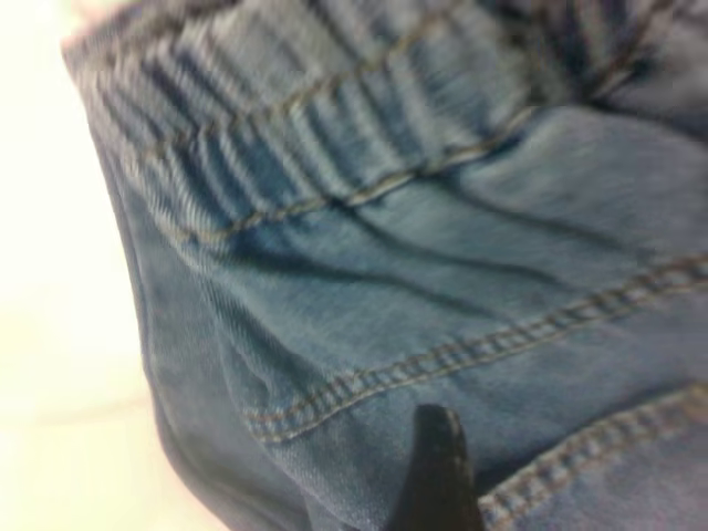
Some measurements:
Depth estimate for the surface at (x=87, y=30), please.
22.5 centimetres

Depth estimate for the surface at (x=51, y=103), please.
23.6 centimetres

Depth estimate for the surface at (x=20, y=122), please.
24.1 centimetres

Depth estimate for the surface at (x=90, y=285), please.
25.5 centimetres

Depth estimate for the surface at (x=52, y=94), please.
23.4 centimetres

